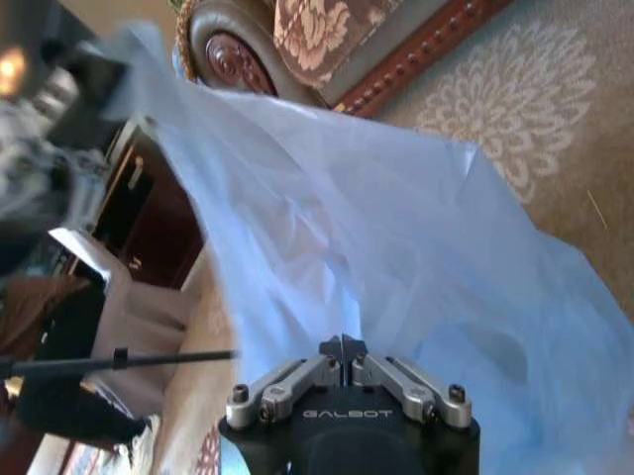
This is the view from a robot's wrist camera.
### how much further is point (140, 163) than point (611, 242) from the cam
Answer in feet. Return JSON.
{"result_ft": 6}

### what is distance between point (434, 29) and point (154, 396)
Answer in feet. Return JSON.
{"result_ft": 6}

### How far away does point (201, 332) sit from the point where this was shot, in feet? Return JSON.
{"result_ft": 5}

### Report the depth value at point (154, 396). Answer in feet. Return JSON.
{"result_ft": 5}

### Which is the closer of the two, point (434, 29) or point (151, 206)? Return JSON.
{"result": "point (434, 29)"}

### I'd like the distance from the camera to point (114, 319). Answer in feet. Return JSON.
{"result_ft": 5}

### What distance is there between point (201, 332) and point (151, 206), in feet? Return JSON.
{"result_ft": 3}

### If you stretched a string from point (611, 242) straight to point (140, 163), how long would it be, in feet? Return JSON.
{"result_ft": 8}

